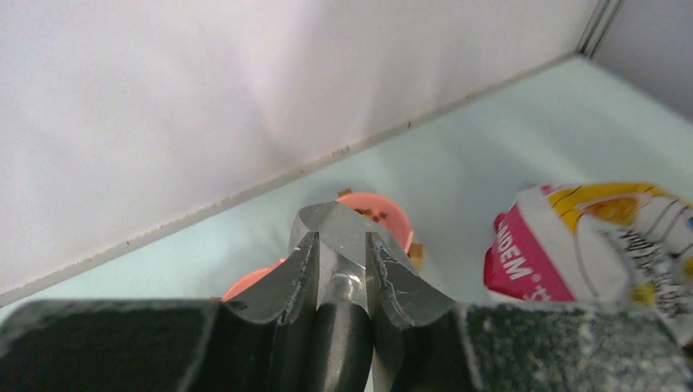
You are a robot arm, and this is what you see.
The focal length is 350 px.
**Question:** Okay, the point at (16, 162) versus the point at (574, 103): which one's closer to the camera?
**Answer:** The point at (16, 162)

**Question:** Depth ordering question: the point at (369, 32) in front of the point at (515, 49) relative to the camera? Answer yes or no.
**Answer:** Yes

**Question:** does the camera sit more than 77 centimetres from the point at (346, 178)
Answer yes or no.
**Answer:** No

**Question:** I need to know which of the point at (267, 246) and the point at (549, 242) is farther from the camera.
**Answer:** The point at (267, 246)

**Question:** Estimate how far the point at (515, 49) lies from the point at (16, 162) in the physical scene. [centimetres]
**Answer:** 75.6 centimetres

